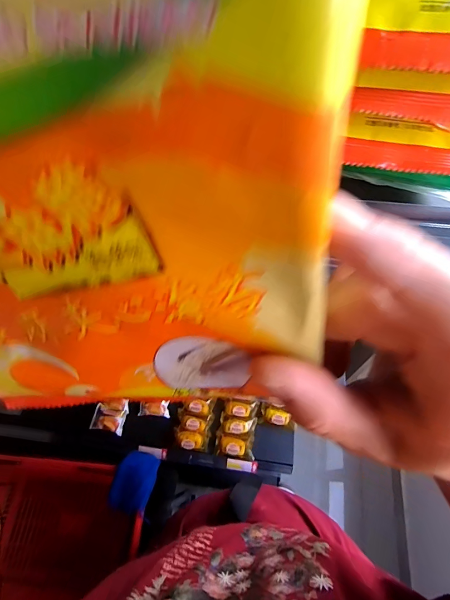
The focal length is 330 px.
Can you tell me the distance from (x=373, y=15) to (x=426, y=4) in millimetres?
21

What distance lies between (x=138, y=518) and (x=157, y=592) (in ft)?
1.58

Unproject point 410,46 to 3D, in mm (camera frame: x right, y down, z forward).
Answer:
(72, -99, 130)

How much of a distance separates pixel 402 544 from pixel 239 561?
122.5 centimetres

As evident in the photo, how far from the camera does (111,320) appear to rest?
105 mm

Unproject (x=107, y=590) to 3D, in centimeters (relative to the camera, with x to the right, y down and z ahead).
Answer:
(-10.7, 26.6, 30.3)

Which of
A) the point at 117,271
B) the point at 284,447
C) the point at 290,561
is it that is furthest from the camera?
the point at 284,447

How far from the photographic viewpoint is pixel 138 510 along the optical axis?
2.354ft

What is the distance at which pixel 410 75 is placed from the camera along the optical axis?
14.7cm

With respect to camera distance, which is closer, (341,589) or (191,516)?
(341,589)

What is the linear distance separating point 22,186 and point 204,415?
105.6 cm

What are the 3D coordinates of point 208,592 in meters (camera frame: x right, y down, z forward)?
(-0.015, 0.257, 0.291)

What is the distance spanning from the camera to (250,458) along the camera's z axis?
3.348 feet

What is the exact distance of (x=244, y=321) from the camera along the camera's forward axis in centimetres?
10.0

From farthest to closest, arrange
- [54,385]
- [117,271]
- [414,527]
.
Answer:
[414,527]
[54,385]
[117,271]

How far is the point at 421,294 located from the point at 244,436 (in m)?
1.05

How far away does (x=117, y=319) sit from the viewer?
105 mm

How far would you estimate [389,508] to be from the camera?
4.302ft

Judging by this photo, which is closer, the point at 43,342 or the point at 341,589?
the point at 43,342

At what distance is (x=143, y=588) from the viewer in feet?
0.97

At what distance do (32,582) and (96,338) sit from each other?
114.2 centimetres

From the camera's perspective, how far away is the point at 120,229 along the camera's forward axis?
82 mm
